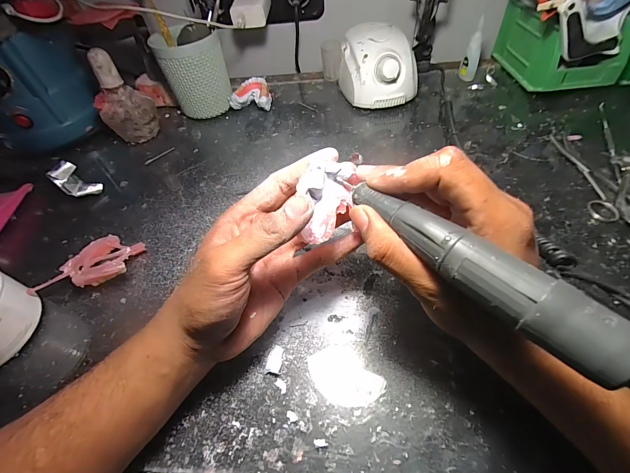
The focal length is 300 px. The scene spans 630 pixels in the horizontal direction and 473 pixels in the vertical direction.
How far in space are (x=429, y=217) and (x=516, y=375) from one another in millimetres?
111

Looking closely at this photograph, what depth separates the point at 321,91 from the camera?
0.518m

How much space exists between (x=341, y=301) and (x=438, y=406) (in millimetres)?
107

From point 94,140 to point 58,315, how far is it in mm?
309

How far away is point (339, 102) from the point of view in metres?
0.489

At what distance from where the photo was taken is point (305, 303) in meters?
0.274

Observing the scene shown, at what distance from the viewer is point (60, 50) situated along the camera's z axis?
428mm

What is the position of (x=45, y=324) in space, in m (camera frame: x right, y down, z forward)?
(-0.254, 0.083, 0.283)

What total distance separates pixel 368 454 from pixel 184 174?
37.2 centimetres

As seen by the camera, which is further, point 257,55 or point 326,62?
point 257,55

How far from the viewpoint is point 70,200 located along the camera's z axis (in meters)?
0.381

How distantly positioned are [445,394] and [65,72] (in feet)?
2.044

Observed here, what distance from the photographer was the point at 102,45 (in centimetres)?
48.5

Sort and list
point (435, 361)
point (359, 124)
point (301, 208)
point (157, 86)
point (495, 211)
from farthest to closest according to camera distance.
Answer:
1. point (157, 86)
2. point (359, 124)
3. point (435, 361)
4. point (301, 208)
5. point (495, 211)

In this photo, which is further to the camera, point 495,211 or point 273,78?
point 273,78

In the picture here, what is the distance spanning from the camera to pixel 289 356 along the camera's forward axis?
247mm

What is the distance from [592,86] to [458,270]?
492mm

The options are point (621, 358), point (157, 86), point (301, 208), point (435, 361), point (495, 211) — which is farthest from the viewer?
point (157, 86)

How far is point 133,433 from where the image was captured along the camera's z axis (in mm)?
179

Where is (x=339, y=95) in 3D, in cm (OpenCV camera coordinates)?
(4.2, -23.5, 50.0)

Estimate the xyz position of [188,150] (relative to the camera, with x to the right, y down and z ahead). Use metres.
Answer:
(-0.186, -0.126, 0.442)

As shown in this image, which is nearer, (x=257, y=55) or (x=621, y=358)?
(x=621, y=358)

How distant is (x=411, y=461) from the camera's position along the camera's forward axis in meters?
0.200
